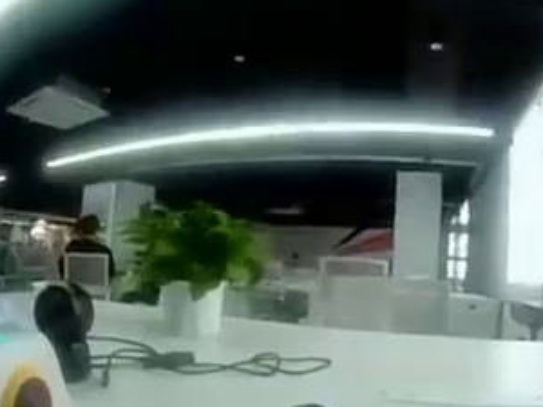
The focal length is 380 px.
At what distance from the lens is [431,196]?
4.729 m

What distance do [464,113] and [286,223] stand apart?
2.679 m

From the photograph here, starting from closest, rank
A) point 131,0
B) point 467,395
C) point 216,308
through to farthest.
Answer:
point 467,395, point 216,308, point 131,0

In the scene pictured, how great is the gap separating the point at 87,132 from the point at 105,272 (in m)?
2.219

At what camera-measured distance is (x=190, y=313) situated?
874mm

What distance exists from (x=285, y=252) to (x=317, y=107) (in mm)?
2066

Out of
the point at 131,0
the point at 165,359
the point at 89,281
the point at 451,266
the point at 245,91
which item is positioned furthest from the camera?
the point at 451,266

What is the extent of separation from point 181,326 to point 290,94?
314.7 centimetres

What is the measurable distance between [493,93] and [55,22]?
150.90 inches

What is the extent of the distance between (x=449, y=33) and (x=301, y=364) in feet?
8.994

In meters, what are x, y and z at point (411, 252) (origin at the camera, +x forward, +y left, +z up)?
(4.653, -1.787, -0.595)

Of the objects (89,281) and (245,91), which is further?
(245,91)

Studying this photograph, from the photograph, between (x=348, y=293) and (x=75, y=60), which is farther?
(x=75, y=60)

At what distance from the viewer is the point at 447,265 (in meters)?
4.683

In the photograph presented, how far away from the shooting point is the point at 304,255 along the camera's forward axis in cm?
505.0

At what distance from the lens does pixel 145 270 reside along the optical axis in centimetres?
84.3

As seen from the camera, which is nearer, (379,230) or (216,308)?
(216,308)

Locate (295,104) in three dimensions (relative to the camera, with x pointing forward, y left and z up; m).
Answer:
(3.857, -0.224, 1.028)

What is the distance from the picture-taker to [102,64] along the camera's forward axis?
3170 millimetres

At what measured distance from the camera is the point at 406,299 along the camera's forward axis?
1.479 m

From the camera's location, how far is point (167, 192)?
211.42 inches

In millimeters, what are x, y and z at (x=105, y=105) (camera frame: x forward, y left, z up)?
(3761, 1771, 1105)

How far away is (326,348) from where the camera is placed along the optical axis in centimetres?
78.3
